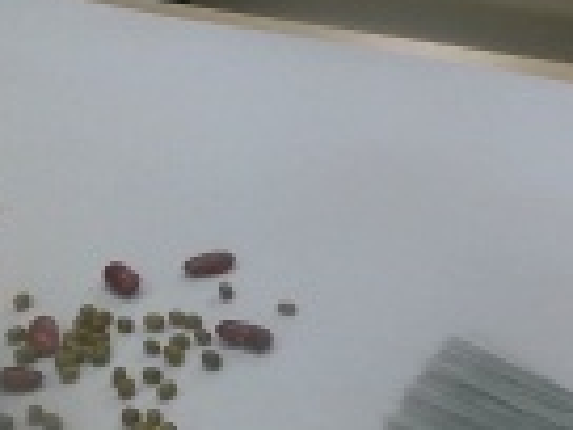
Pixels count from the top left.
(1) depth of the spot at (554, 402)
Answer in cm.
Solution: 21.5
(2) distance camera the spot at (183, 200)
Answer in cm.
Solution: 33.2
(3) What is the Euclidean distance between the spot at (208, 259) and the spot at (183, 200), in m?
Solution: 0.053
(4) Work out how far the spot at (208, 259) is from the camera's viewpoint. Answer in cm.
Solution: 28.4
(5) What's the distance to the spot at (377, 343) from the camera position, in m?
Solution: 0.245
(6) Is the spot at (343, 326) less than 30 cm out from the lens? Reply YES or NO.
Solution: YES
